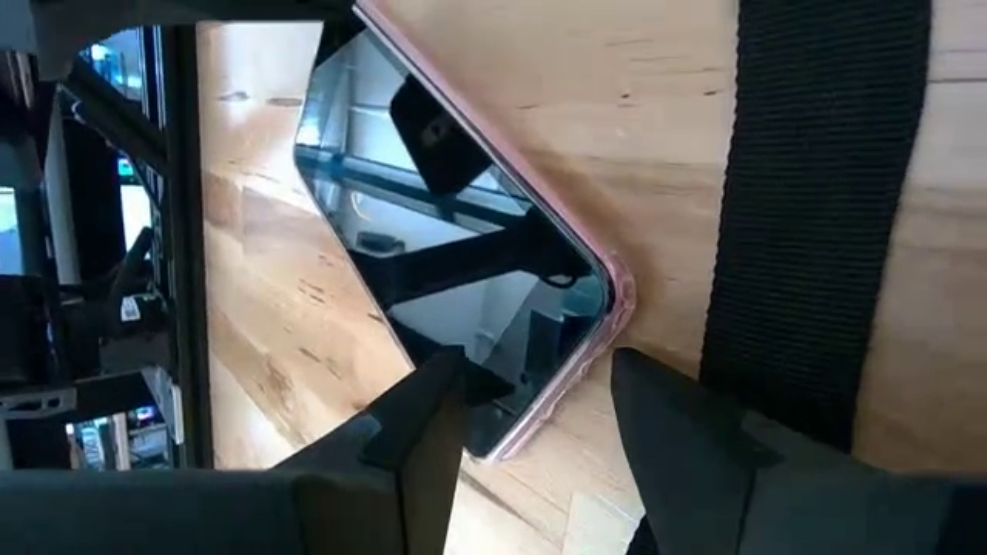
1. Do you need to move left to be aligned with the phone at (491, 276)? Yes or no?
Yes.
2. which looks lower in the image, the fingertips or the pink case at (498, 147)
The fingertips.
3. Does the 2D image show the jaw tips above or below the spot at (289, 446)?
Above.
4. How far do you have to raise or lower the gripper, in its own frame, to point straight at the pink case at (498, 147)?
Up by 1.7 in.
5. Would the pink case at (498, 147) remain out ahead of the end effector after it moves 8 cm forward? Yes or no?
No.
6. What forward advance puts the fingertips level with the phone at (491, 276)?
1.1 in.
